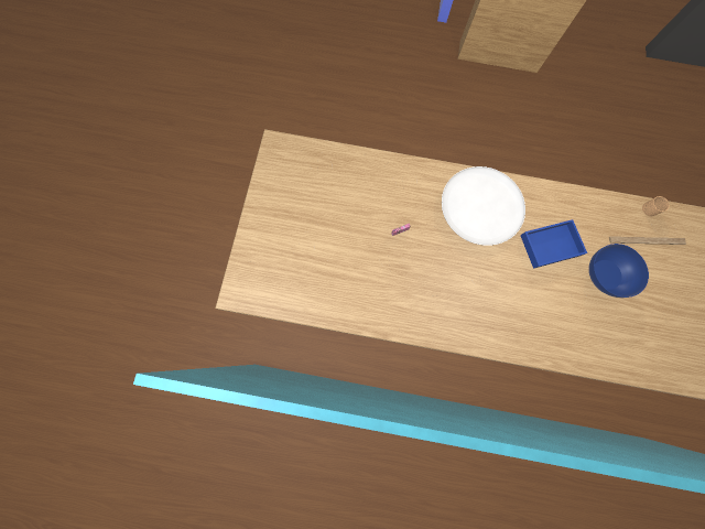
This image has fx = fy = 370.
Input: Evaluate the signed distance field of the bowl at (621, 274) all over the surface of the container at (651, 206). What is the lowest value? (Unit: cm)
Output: 16.4
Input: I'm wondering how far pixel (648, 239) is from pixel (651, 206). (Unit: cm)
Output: 9.5
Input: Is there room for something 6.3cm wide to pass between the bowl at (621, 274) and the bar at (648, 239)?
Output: No.
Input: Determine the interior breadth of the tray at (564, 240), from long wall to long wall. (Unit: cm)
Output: 9.2
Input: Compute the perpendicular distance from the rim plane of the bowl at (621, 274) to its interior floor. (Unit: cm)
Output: 5.5
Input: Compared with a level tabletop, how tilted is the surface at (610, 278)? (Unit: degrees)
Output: 0
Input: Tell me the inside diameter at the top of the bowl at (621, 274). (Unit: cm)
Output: 14.4
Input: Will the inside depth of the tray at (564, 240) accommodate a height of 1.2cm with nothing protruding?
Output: Yes.
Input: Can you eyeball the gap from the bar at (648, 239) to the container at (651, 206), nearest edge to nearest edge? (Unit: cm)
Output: 6.7
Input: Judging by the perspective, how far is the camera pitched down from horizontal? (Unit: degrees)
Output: 76
